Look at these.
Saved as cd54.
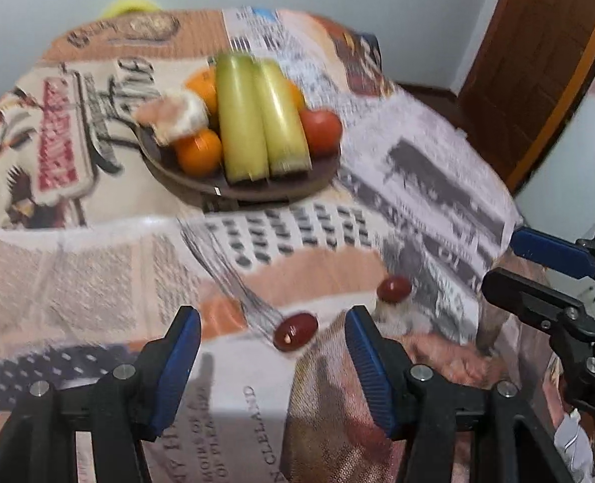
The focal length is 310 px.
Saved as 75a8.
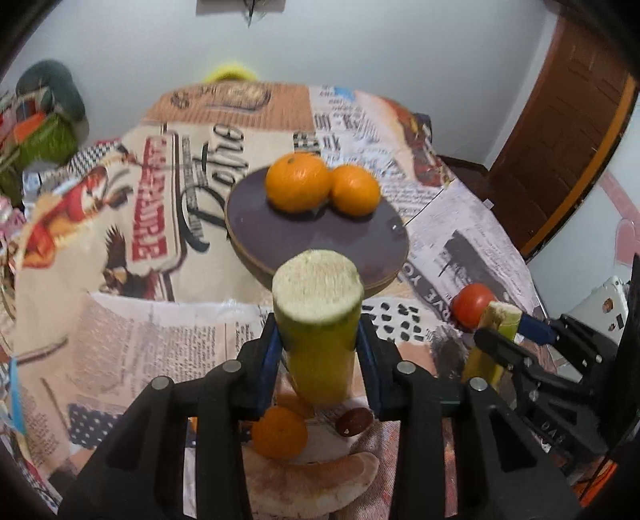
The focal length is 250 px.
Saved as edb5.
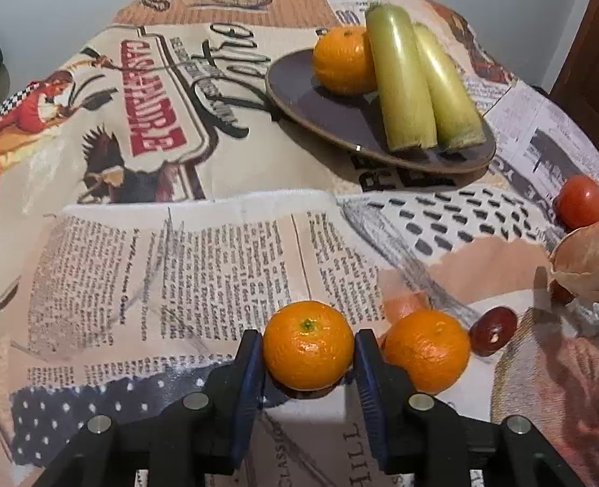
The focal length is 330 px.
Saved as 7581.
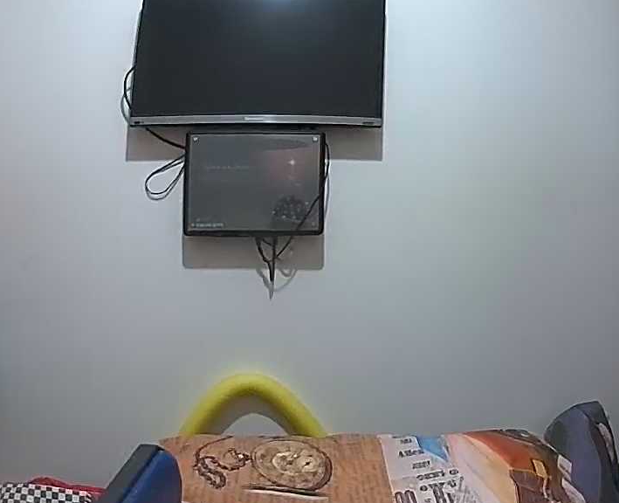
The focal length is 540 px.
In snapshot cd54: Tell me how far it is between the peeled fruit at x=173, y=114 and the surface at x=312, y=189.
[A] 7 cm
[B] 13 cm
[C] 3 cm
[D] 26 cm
B

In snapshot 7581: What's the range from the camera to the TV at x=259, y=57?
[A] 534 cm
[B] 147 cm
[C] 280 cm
B

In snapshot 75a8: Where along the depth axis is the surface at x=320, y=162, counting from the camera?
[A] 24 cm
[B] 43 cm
A

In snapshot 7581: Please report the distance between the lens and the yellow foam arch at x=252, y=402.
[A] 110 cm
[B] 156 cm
B

